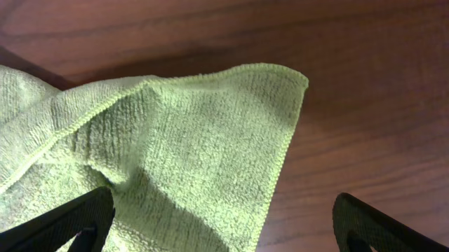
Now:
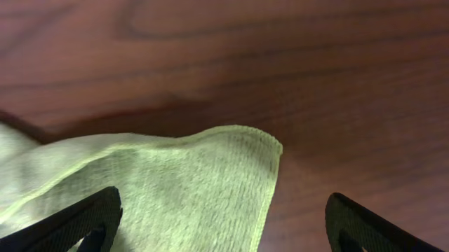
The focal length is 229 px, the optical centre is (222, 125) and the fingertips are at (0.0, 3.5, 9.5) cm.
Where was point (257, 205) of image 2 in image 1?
[276, 147]
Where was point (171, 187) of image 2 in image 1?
[193, 131]
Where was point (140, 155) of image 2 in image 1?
[164, 100]
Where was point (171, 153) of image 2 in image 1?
[194, 97]
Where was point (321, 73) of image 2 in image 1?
[343, 19]
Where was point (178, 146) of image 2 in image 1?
[202, 88]
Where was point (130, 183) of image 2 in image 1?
[154, 127]
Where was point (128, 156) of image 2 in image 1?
[153, 101]
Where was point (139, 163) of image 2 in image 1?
[163, 108]
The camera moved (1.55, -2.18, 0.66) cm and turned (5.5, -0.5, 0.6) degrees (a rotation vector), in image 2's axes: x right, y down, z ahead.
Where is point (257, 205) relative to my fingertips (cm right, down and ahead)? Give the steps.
Same point in image 1: (276, 147)
Lens distortion: small
With the camera's turn undone = (276, 147) rotated by (-5.5, 0.5, -0.6) degrees = (279, 169)
Parallax in y = 169 - 205 = -36 px
Pixels from centre = 169 - 125 = 44 px
Depth = (focal length × move down - pixels from centre × move ahead) / parallax = (229 × (-2.18) - 44 × 0.66) / (-36) = (-499.22 - 29.04) / (-36) = -528.26 / (-36) = 14.7 cm
Right of the camera = (x - centre x) × depth / focal length = (257 - 222) × 14.7 / 229 = 2.2 cm
Down from the camera = (y - centre y) × depth / focal length = (205 - 125) × 14.7 / 229 = 5.1 cm
From the fingertips = (right, down, depth) - fingertips = (2.2, 5.1, 14.7) - (0.0, 3.5, 9.5) = (2.2, 1.6, 5.2) cm
Would the fingertips close on that exact spot? no
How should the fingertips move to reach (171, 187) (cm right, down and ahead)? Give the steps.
Same point in image 1: (193, 131)
Lens distortion: small
With the camera's turn undone = (193, 131) rotated by (-5.5, 0.5, -0.6) degrees = (195, 153)
Parallax in y = 153 - 187 = -34 px
Pixels from centre = 153 - 125 = 28 px
Depth = (focal length × move down - pixels from centre × move ahead) / parallax = (229 × (-2.18) - 28 × 0.66) / (-34) = (-499.22 - 18.48) / (-34) = -517.7 / (-34) = 15.2 cm
Right of the camera = (x - centre x) × depth / focal length = (171 - 222) × 15.2 / 229 = -3.4 cm
Down from the camera = (y - centre y) × depth / focal length = (187 - 125) × 15.2 / 229 = 4.1 cm
From the fingertips = (right, down, depth) - fingertips = (-3.4, 4.1, 15.2) - (0.0, 3.5, 9.5) = (-3.4, 0.6, 5.7) cm
Would the fingertips close on that exact spot? no
